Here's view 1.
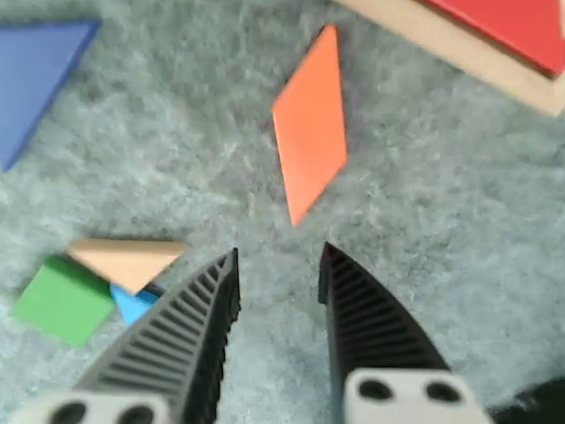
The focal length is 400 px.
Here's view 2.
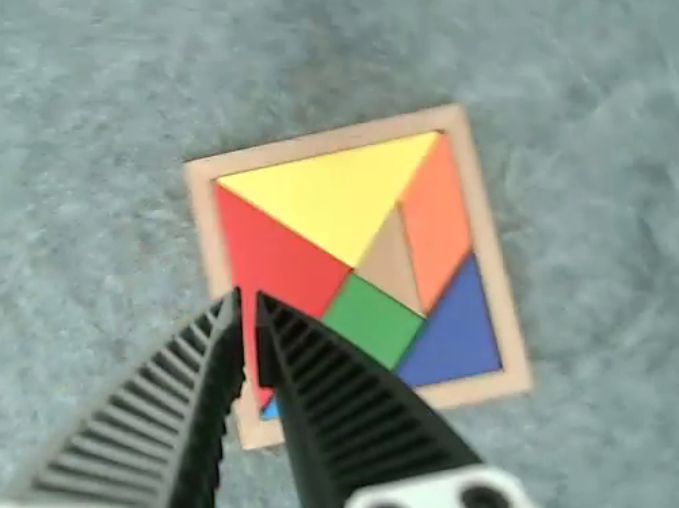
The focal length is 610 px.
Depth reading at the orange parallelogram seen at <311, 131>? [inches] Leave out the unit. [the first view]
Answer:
6.0
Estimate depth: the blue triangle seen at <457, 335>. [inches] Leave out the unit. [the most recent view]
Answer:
9.9
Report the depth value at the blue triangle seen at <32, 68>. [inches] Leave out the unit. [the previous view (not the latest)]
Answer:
5.3
